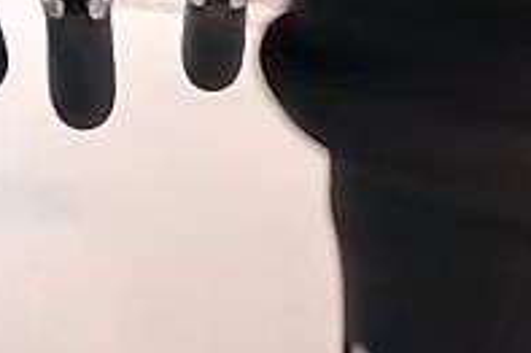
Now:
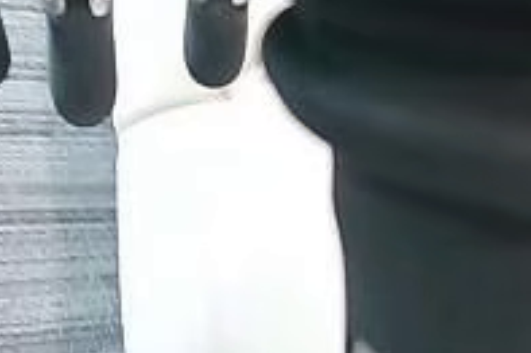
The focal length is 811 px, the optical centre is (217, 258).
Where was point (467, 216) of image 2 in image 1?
on the gripper
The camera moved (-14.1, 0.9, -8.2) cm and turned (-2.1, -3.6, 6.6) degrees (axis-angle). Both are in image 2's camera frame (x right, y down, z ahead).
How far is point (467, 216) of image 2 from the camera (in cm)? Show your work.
Same point in image 1: it moves with the camera, so can't triangulate
Depth ~ 5.7 cm
